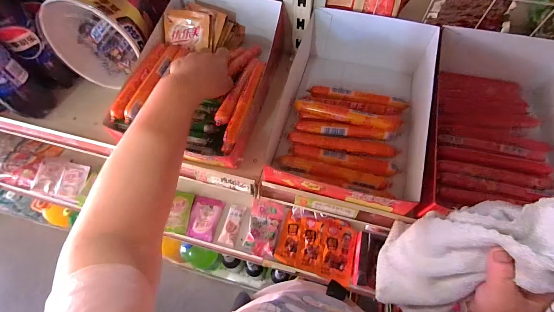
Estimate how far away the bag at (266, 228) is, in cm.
74.8
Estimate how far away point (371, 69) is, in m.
0.36
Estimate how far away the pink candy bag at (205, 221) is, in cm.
76.9
